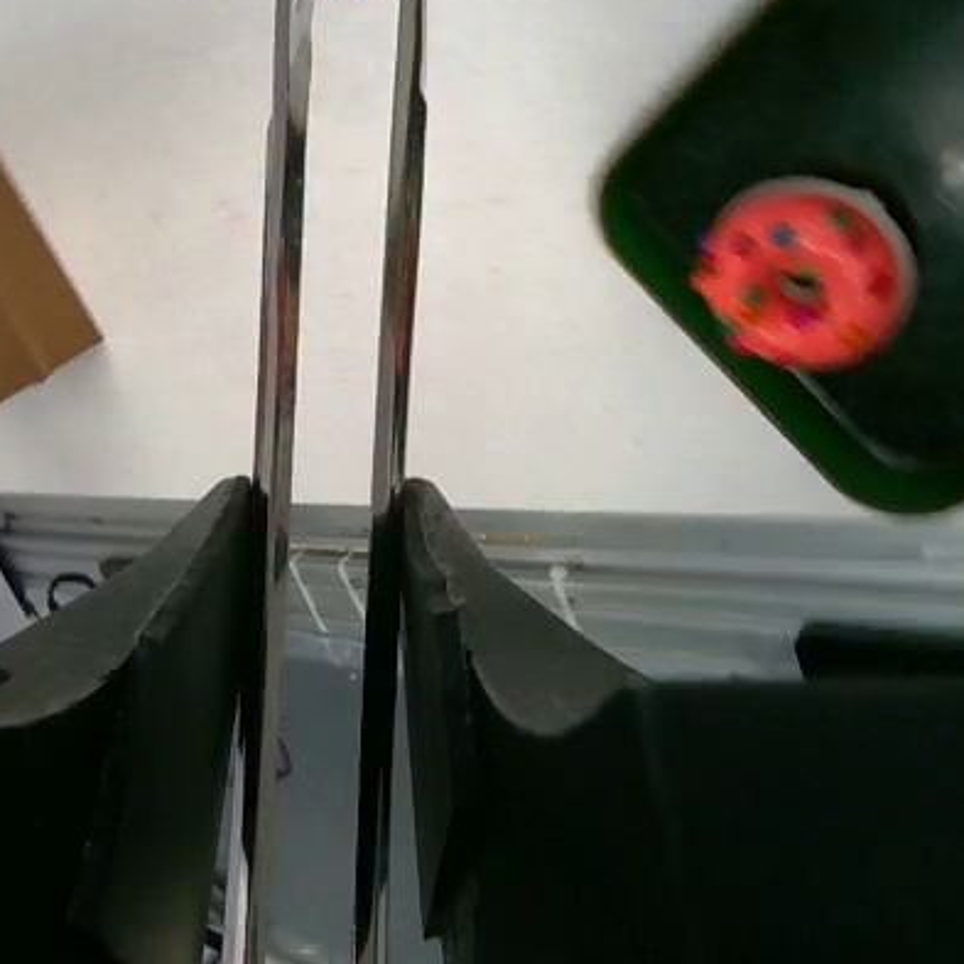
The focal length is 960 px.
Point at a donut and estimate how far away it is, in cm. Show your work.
Pixel: (805, 275)
Edge pixels: (701, 244), (911, 304)
Apparent size = sqrt((911 - 701)^2 + (304 - 244)^2) = 218 px
True size ≈ 7.2 cm
Depth = focal length * true size / apparent size = 960 * 7.2 / 218 = 31.7 cm
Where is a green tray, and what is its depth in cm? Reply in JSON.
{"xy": [952, 67], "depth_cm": 29.8}
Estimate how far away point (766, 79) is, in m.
0.333
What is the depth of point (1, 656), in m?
0.080
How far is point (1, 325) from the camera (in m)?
0.632
